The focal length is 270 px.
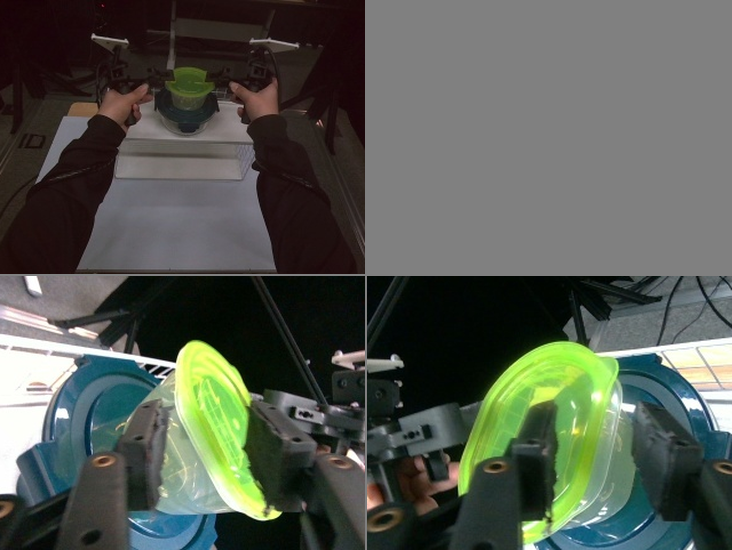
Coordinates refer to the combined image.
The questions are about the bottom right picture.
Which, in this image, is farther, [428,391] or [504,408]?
[428,391]

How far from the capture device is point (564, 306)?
1.448m

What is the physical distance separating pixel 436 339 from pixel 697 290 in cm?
115.2

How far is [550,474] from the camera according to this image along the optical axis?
0.079m

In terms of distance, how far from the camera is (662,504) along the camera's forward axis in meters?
0.078

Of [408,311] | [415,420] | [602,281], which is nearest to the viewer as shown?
[415,420]

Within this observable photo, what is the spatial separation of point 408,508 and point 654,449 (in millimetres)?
68

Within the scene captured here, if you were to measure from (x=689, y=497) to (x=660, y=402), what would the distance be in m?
0.096

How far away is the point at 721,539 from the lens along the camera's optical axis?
60mm

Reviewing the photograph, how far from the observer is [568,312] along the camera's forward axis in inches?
57.93

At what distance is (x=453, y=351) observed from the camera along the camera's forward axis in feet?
3.741

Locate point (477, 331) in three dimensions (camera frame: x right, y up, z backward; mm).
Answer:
(-309, 352, -1188)

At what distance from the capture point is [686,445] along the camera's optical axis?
74 millimetres

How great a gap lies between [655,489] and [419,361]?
1140mm

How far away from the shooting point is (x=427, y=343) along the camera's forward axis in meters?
1.075

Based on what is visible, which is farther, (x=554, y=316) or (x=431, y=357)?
(x=554, y=316)

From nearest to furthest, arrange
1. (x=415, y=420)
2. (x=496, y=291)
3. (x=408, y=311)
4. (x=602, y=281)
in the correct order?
1. (x=415, y=420)
2. (x=408, y=311)
3. (x=496, y=291)
4. (x=602, y=281)

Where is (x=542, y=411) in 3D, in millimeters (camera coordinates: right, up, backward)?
(-2, 1, -94)

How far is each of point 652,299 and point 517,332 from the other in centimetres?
69.9

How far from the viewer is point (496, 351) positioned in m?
1.260

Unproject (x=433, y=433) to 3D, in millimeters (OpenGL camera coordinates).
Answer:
(-70, -12, -168)

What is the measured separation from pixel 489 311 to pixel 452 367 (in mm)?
299
